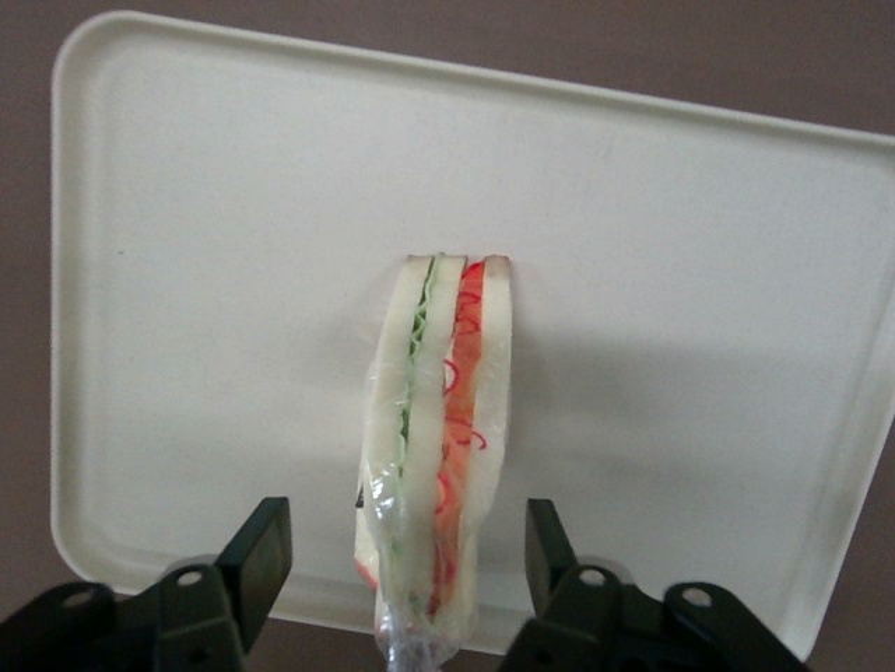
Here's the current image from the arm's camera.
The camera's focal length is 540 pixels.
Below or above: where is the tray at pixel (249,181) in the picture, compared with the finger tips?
Above.
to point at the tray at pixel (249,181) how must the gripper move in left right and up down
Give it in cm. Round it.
8 cm left, then 11 cm up.
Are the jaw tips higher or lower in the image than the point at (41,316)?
Lower.
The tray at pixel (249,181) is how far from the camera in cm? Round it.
About 24 cm.
